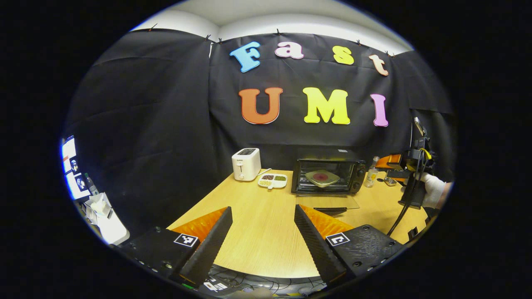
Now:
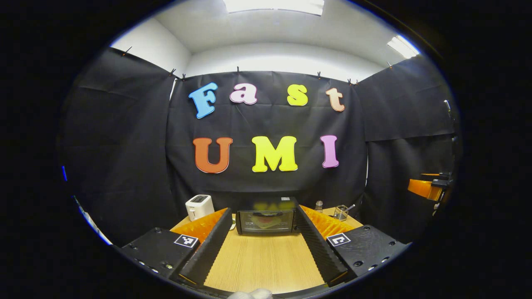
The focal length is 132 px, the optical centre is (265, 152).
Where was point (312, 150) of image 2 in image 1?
[363, 107]
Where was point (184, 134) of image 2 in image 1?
[229, 87]
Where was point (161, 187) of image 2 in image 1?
[203, 144]
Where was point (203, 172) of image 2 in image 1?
[250, 124]
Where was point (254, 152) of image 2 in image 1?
[306, 102]
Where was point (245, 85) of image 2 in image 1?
[289, 43]
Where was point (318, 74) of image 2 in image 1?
[357, 41]
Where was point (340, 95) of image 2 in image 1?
[382, 62]
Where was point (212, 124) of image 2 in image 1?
[258, 77]
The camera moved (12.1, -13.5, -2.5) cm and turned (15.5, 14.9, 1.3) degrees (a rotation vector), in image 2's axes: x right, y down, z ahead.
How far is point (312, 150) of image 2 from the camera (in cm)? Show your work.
Same point in image 1: (363, 107)
Lens distortion: too large to triangulate
Depth by eye ≈ 94.5 cm
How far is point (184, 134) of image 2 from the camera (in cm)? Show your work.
Same point in image 1: (229, 87)
Lens distortion: too large to triangulate
Depth by eye ≈ 85.6 cm
